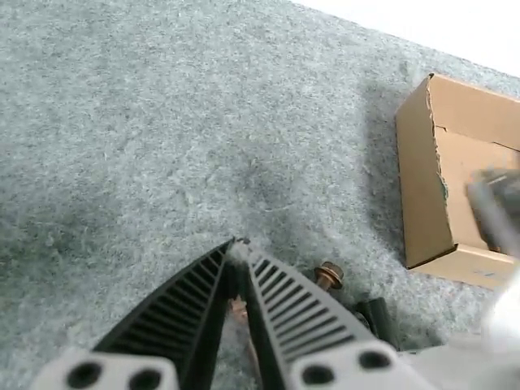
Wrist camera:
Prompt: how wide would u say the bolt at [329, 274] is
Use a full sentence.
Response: The estimated width of the bolt at [329, 274] is 0.7 inches.

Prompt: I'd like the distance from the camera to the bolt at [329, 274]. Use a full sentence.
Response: From where the picture was taken, the bolt at [329, 274] is about 9.1 inches away.

